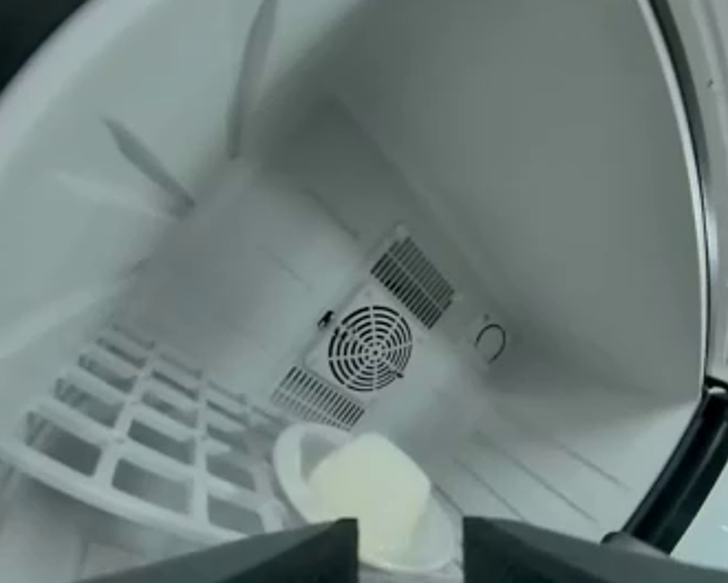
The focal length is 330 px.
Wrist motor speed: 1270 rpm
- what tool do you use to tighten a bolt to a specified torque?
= A torque wrench
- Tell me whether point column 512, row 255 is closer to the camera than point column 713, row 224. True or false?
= false
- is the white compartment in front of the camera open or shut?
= Open
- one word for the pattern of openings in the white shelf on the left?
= Grid
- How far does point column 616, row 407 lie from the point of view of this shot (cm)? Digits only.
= 24.7
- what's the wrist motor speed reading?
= 1270 rpm
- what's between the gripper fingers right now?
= A small white dish with a pale yellow block on it.
